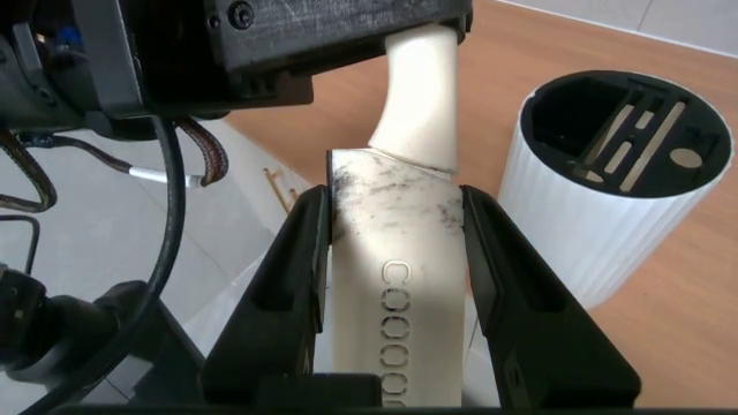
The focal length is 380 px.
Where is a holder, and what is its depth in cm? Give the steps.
Position in the image: (610, 231)
Edges: (529, 95), (673, 230)
Apparent size = √((673 - 529)² + (230 - 95)²) = 197 px
Real size ≈ 15.9 cm
Distance = focal length · real size / apparent size = 380 · 15.9 / 197 = 30.7 cm
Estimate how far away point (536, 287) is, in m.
0.10
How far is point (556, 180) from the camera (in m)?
0.28
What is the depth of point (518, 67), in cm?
69.6
